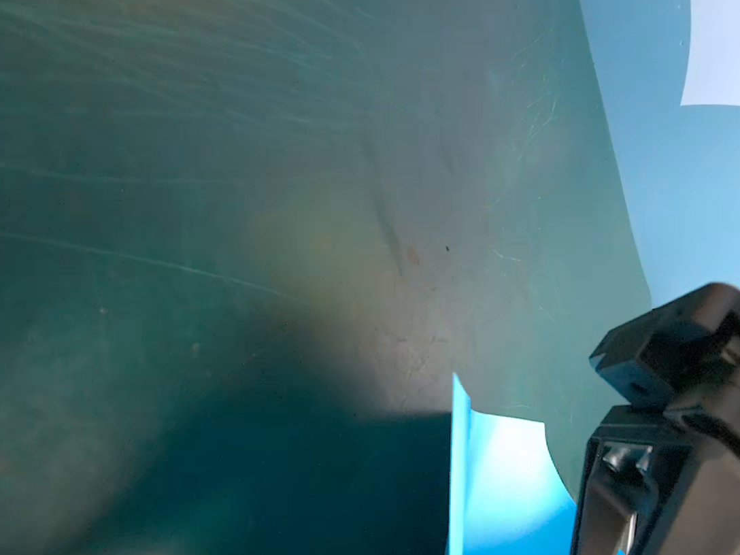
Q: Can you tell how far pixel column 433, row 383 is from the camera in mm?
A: 158 mm
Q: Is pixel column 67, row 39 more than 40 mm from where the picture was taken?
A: Yep
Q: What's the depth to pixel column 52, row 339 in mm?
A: 85 mm
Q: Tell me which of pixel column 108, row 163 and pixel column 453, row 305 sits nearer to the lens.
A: Pixel column 108, row 163
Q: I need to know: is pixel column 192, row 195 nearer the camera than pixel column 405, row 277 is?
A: Yep
